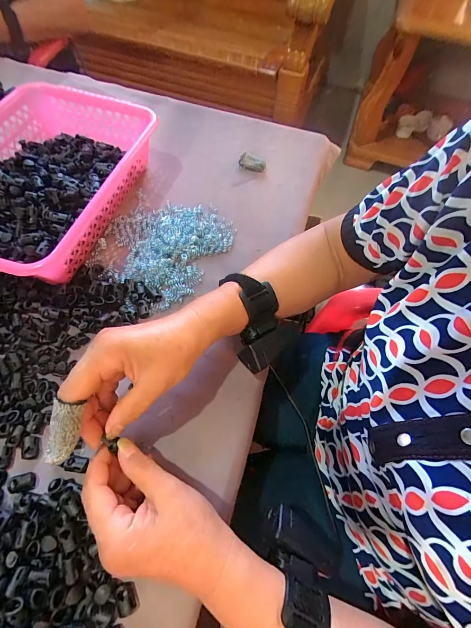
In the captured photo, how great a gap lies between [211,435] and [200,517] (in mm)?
87

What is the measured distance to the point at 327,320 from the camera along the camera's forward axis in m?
0.47

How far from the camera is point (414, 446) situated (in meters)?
0.22

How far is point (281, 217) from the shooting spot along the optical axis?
0.46m

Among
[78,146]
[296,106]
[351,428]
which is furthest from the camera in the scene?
[296,106]

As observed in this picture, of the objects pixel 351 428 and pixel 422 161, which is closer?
pixel 422 161

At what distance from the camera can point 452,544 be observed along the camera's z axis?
18.3 cm

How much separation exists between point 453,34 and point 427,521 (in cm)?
173.3

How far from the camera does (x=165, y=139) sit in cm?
53.0

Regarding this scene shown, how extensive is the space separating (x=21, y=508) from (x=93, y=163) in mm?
420

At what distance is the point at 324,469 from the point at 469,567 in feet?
0.67

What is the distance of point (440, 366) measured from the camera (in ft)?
0.75

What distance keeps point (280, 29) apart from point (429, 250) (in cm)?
156.2

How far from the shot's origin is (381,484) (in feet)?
0.89

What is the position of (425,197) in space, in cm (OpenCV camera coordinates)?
(15.0, -9.2, 23.9)

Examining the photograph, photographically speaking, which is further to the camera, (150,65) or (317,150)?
(150,65)

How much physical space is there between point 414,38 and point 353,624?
1.33 meters

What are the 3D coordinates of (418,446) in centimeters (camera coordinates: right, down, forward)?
(13.3, 9.7, 22.1)

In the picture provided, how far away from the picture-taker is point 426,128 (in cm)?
127.2

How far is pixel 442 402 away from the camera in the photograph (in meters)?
0.22

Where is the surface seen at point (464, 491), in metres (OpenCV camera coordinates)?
(0.142, 0.110, 0.188)

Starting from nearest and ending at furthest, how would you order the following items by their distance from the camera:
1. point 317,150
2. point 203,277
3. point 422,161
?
point 422,161 → point 203,277 → point 317,150
